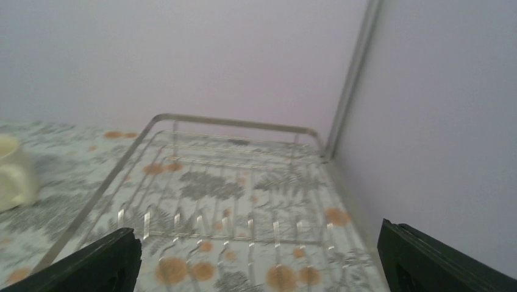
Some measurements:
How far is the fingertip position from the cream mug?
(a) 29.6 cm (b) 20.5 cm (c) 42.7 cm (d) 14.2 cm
(c)
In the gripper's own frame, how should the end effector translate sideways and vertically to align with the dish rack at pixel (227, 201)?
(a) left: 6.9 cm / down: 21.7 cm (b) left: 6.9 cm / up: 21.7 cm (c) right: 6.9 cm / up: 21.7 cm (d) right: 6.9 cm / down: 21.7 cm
(a)
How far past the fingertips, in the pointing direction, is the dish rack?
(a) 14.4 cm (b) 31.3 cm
(b)
